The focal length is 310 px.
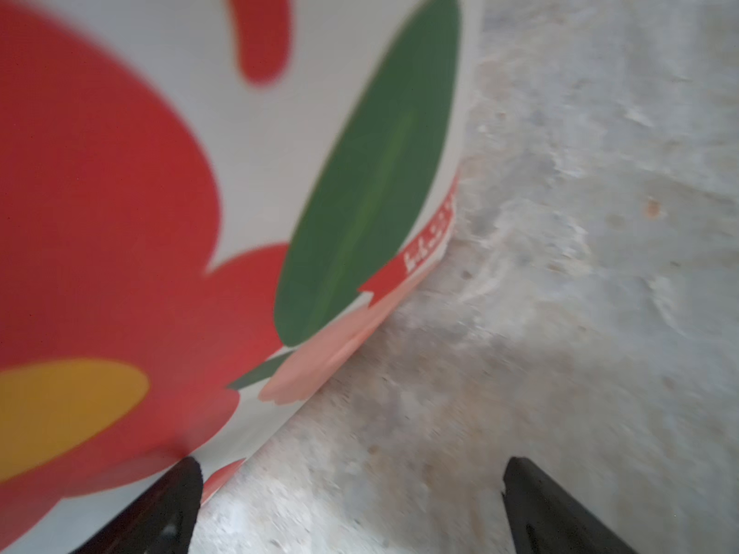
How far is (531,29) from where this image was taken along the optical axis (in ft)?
0.700

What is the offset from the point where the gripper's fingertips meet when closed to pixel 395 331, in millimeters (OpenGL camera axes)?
(20, 29, -71)

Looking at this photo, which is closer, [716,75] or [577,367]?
[577,367]

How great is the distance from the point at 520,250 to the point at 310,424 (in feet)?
0.442

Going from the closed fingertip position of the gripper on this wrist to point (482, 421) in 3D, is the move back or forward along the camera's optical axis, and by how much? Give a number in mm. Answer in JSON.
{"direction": "forward", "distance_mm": 47}

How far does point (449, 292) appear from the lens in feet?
0.536

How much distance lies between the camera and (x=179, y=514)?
7.4 cm

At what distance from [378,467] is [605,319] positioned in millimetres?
119

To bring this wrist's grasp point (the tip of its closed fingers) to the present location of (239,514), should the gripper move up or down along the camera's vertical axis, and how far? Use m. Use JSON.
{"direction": "down", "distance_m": 0.055}

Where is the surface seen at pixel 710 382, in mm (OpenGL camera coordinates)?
(131, -38, -126)

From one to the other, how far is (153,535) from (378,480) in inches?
3.80

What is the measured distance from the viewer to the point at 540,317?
5.84 inches

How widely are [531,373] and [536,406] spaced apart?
1.3 cm

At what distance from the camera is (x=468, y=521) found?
0.410 ft

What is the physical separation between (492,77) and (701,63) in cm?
9.7

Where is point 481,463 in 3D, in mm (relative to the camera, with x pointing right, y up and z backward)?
(47, -75, -132)

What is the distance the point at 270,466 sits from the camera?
0.151m

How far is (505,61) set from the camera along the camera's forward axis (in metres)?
0.210

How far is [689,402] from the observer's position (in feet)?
0.410

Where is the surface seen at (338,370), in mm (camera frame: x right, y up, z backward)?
(-17, -47, -161)

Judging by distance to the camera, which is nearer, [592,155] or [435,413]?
[435,413]

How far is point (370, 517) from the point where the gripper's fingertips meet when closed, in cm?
6.2

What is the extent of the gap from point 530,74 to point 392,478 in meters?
0.225

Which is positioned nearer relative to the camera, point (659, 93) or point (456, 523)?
point (456, 523)

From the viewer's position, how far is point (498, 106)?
0.650 ft
